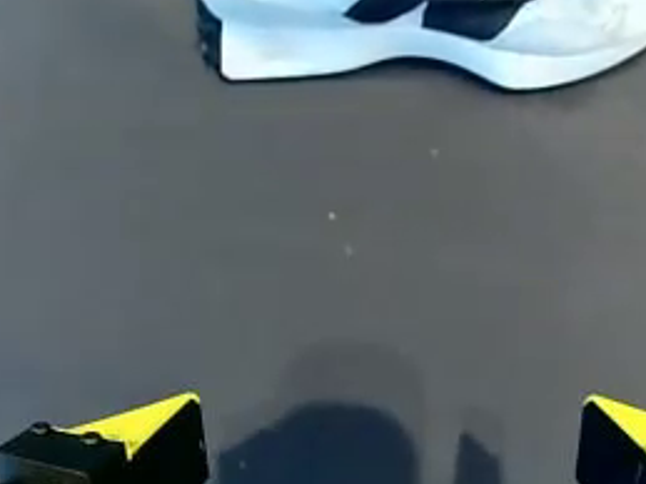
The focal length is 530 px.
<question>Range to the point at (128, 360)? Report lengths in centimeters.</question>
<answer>24.2</answer>
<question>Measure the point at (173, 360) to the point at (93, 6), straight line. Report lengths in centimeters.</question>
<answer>24.0</answer>
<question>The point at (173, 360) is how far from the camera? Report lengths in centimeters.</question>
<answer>24.1</answer>
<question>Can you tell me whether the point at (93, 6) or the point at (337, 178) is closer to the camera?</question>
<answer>point at (337, 178)</answer>
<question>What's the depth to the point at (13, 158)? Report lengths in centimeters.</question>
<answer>27.9</answer>
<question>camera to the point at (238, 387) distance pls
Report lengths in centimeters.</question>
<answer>23.6</answer>
